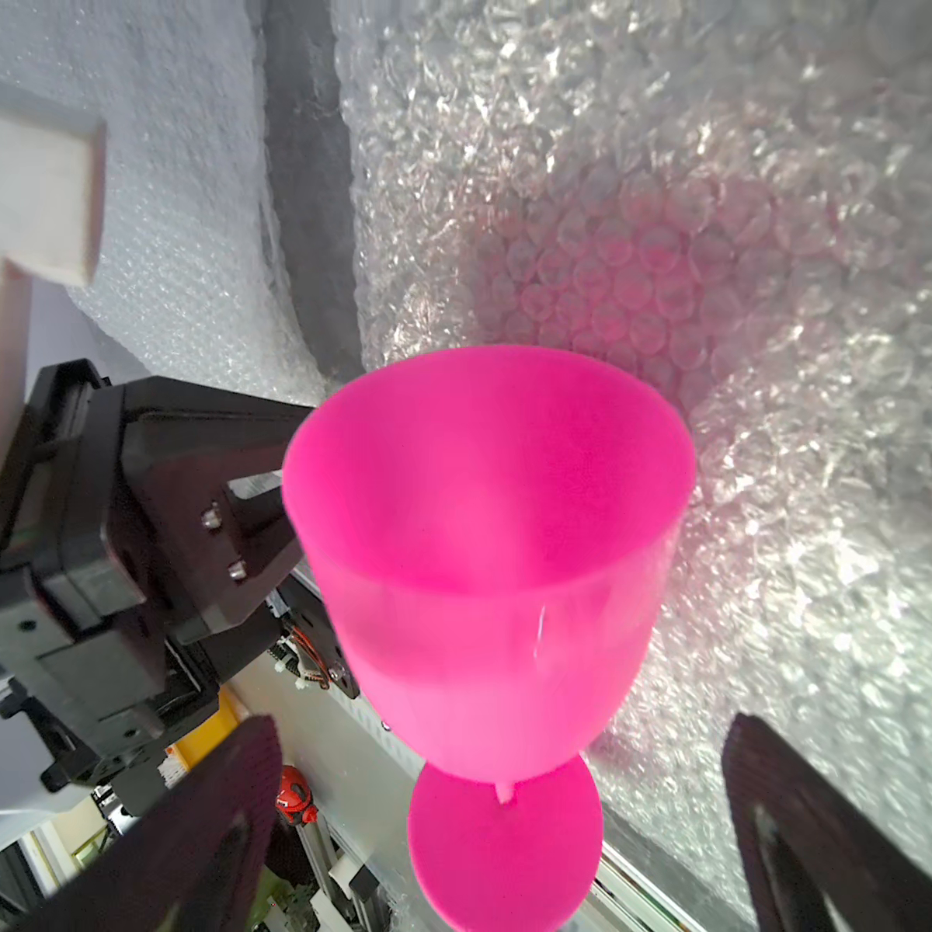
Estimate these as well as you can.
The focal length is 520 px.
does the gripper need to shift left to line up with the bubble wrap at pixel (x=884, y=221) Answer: no
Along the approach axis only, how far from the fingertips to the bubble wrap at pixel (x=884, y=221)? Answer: 34 mm
